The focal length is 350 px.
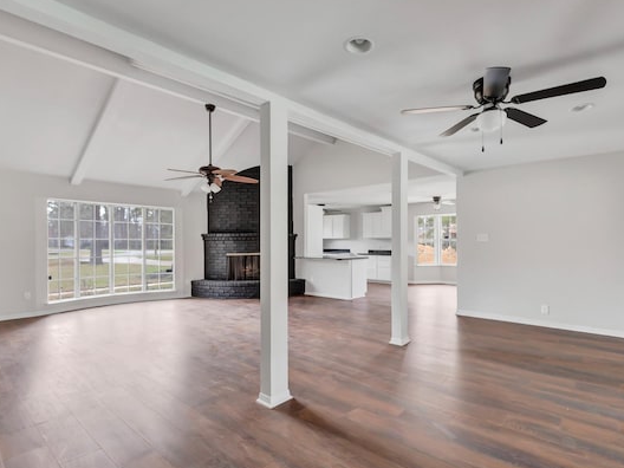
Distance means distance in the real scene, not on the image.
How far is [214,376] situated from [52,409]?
123 cm

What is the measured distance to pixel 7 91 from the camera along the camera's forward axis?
4757mm

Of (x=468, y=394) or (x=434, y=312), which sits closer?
(x=468, y=394)

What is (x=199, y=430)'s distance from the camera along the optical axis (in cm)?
244

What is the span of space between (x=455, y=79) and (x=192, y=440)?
3115mm

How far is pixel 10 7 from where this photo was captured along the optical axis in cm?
175

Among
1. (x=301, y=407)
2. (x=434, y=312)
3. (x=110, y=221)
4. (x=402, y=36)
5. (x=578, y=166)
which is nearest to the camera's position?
(x=402, y=36)

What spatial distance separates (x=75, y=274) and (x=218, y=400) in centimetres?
574

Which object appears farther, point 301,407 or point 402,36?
point 301,407

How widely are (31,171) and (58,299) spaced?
2.39 m

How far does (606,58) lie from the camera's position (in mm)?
2175

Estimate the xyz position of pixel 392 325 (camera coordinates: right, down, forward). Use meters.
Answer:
(1.03, 1.16, 4.37)

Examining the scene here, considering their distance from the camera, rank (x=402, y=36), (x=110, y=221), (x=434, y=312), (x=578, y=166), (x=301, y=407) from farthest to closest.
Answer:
(x=110, y=221) → (x=434, y=312) → (x=578, y=166) → (x=301, y=407) → (x=402, y=36)

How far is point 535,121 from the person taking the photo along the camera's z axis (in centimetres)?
252

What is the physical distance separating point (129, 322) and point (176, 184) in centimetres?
341

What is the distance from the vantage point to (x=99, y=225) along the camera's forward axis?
7.55 metres

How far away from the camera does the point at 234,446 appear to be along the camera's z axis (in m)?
2.25

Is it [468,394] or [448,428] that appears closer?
[448,428]

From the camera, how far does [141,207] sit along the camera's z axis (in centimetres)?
797

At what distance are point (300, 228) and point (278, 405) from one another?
6022 mm

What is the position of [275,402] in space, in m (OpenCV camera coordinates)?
(-0.28, 1.34, 2.80)

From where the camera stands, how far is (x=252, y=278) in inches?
339

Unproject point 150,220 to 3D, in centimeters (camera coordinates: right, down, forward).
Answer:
(-363, -30, 819)
